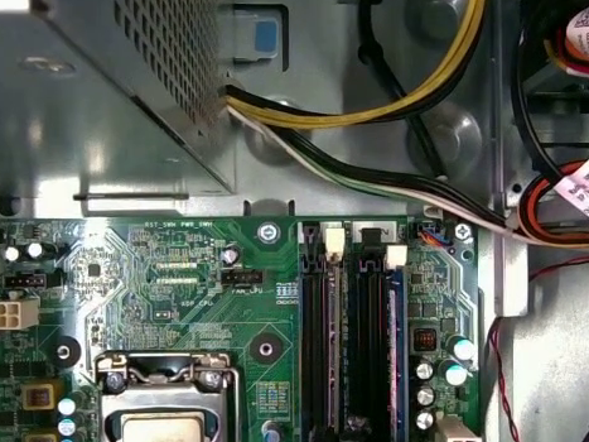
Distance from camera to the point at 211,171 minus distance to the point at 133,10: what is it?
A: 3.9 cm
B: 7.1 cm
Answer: B
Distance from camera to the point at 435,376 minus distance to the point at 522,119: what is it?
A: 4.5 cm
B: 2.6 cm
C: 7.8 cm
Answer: A
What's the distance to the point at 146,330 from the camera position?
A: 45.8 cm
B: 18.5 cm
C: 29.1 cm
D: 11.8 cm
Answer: B
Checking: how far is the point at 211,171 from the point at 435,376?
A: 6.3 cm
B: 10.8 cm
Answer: B
